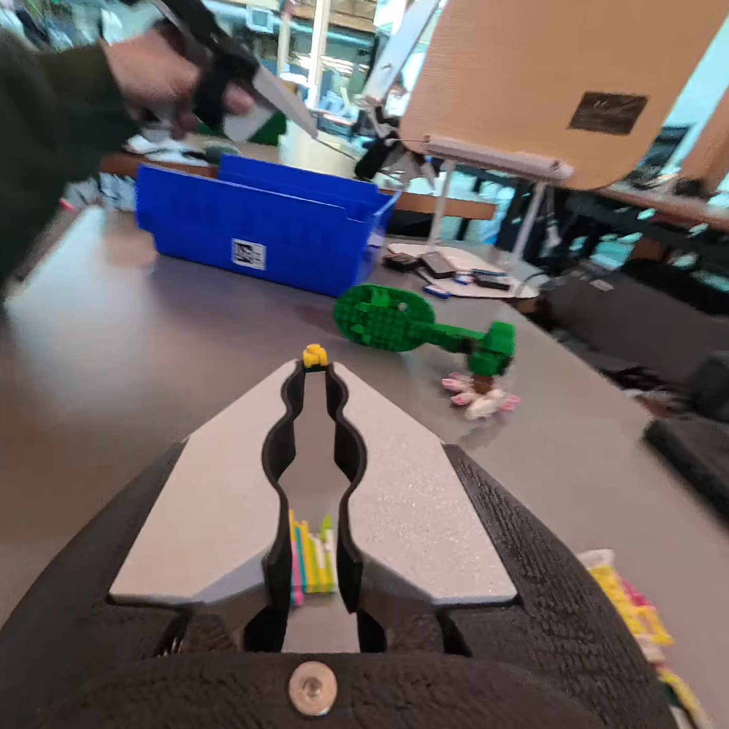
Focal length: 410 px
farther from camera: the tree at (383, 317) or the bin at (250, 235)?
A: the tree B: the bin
B
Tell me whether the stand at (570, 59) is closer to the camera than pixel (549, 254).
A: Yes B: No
A
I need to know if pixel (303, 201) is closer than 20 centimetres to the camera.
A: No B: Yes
A
